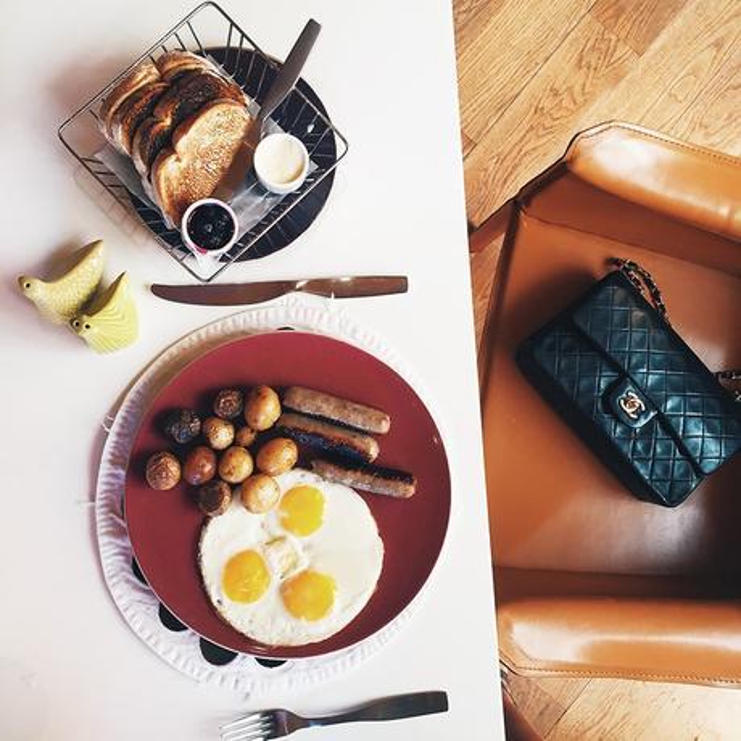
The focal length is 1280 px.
Looking at the picture, what's the actual width of the breakfast plate seen at (392, 516)? Reply in plain English.
Answer:
26.6 cm
Any idea how wide the fried egg seen at (292, 562) is? Reply in plain English.
Answer:
I'd say 14.9 cm.
The sausage seen at (337, 409) is how far from the toast slice seen at (198, 157)? Reply in plain English.
Answer:
Estimated: 23.4 cm.
For my lab report, what is the width of the sausage seen at (337, 409)? Reply in plain English.
Answer:
Just about 1.9 cm.
how far is it the breakfast plate seen at (392, 516) to the fried egg seen at (292, 562)
Reply in plain English.
Answer:
Approximately 9.1 cm.
In the real world, how long is the butter knife seen at (281, 289)? Reply in plain English.
Answer:
Best guess, 21.3 cm.
